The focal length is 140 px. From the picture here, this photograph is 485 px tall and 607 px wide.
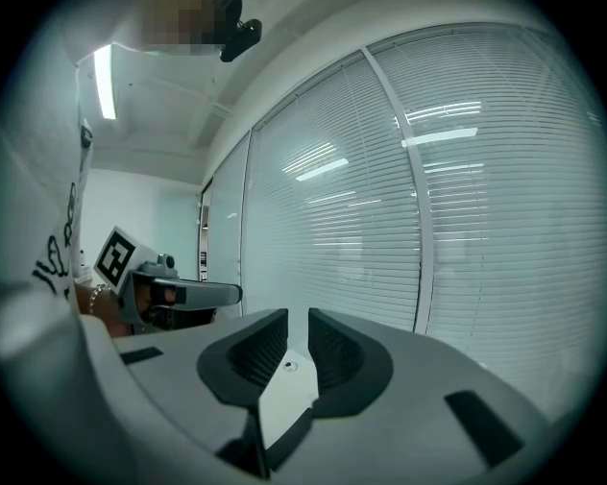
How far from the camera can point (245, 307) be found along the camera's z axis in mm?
1004

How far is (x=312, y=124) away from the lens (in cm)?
65.4

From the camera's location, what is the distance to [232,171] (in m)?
1.320

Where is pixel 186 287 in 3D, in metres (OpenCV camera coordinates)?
(-0.112, 0.043, 0.114)

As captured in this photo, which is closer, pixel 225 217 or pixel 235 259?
pixel 235 259

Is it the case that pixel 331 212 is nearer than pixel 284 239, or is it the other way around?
pixel 331 212

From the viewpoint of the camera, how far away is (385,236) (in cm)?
43.9

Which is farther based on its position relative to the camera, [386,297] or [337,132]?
[337,132]

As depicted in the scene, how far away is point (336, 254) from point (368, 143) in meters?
0.451

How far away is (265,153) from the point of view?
93.0cm

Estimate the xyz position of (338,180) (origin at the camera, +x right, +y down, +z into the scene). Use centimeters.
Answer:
(14.3, -25.4, 55.5)

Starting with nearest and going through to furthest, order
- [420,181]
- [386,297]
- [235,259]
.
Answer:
[420,181], [386,297], [235,259]

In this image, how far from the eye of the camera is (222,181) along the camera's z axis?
5.027ft

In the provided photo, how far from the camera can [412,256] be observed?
1.254 ft

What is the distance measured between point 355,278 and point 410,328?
0.255 m

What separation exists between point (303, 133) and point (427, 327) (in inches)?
39.92

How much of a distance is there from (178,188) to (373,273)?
10.952 ft

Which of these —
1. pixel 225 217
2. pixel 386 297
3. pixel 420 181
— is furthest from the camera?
pixel 225 217

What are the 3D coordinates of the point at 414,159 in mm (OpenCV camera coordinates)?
(348, -258, 352)

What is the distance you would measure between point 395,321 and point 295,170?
0.798 metres

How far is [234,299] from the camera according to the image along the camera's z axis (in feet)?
0.454

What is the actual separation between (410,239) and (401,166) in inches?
9.62

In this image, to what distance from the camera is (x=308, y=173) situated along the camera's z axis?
0.659m
